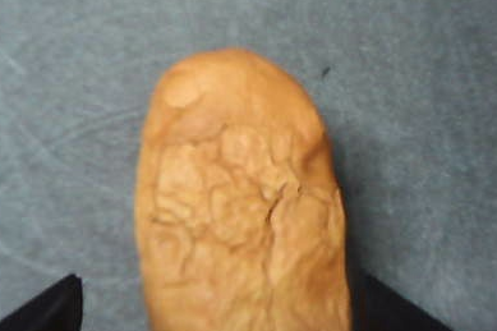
[INFO] pre-approach gripper alignment for the potato (cm): 0.5 right, 1.0 up
